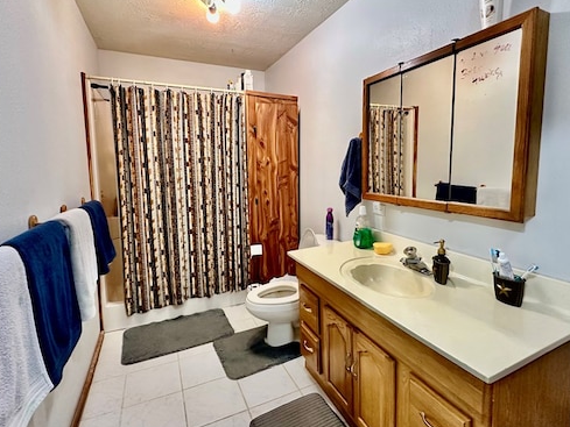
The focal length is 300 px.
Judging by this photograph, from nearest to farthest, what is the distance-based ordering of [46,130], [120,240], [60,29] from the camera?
[46,130] → [60,29] → [120,240]

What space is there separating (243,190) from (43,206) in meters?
1.55

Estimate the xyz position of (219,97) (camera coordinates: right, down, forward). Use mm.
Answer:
(-546, -997, 2501)

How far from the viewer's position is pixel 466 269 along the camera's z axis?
4.26 feet

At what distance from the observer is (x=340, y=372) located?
147 cm

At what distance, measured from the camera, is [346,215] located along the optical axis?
6.80 feet

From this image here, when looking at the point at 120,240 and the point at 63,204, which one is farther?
the point at 120,240

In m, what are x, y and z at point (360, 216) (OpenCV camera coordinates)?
(0.48, 0.02, 1.84)

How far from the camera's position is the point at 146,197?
94.5 inches

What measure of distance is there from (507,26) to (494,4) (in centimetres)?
11

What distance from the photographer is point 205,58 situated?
286 centimetres

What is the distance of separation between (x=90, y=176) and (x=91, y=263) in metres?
1.14

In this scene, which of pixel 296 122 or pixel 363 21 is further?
pixel 296 122

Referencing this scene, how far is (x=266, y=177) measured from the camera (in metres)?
2.69

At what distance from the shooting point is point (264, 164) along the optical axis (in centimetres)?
266

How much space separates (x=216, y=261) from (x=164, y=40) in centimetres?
192

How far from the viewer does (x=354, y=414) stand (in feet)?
4.55

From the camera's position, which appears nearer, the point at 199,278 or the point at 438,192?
the point at 438,192

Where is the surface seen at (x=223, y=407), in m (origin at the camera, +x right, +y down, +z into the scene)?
(-0.33, 1.04, 1.69)

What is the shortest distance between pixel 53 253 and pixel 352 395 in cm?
132

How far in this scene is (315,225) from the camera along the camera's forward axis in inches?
99.7

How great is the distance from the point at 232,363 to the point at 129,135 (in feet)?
5.93

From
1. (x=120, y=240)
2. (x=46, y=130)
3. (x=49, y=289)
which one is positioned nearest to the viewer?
(x=49, y=289)
